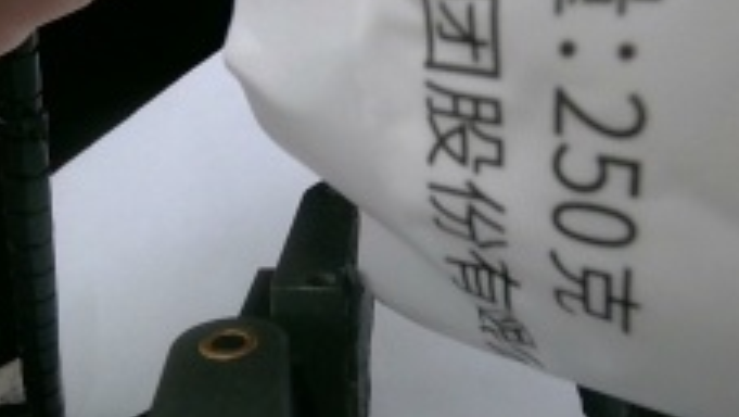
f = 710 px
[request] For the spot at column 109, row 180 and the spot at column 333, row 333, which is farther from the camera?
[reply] the spot at column 109, row 180
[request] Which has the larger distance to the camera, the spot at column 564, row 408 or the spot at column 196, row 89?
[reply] the spot at column 196, row 89
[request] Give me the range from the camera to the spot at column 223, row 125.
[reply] roughly 35.8 cm
